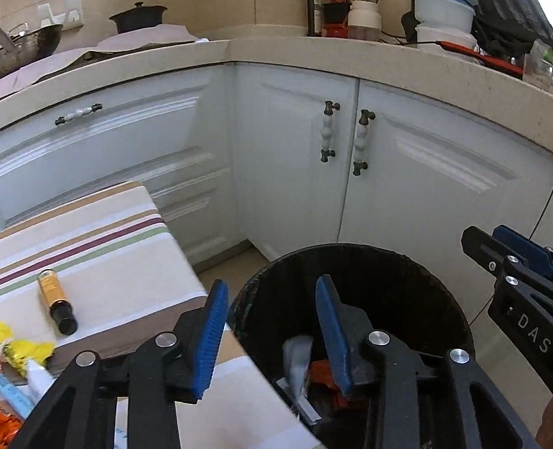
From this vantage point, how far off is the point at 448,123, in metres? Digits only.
0.309
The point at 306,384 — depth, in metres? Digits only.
0.355
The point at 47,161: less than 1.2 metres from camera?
Yep.
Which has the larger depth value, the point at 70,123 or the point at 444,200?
point at 70,123
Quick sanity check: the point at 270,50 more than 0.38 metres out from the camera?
Yep.
